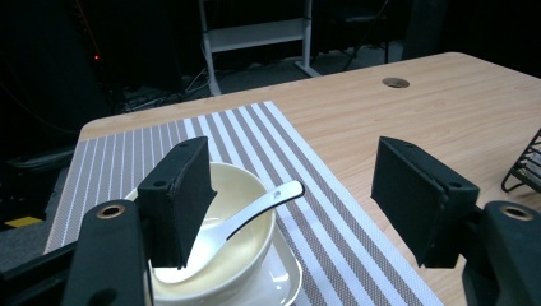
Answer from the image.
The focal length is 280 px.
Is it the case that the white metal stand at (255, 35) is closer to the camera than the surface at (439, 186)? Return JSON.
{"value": false}
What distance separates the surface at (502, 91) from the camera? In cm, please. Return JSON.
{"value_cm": 48}
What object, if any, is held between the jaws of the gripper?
Nothing
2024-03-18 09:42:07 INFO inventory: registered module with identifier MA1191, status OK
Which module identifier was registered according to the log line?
MA1191
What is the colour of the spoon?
White
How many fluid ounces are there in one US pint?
16 fluid ounces
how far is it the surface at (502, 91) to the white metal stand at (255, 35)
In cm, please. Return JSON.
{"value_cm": 173}
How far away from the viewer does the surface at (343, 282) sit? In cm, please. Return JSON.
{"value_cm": 23}
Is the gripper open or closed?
Open
